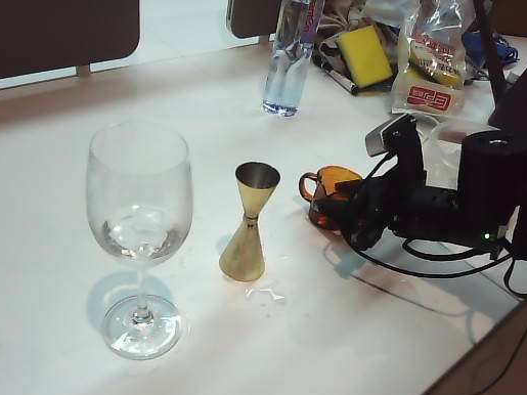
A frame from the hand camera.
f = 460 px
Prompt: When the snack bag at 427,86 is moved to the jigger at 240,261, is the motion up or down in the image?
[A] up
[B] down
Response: [B]

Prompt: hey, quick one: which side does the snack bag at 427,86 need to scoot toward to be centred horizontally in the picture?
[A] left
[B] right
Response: [A]

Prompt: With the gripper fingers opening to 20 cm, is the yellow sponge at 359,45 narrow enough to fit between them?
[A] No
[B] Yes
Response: [B]

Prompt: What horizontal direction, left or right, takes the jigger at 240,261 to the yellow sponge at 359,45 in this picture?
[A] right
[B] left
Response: [A]

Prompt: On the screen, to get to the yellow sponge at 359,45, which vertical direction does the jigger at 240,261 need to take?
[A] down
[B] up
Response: [B]

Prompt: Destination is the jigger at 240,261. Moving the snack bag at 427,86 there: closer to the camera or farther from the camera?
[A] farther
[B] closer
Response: [B]

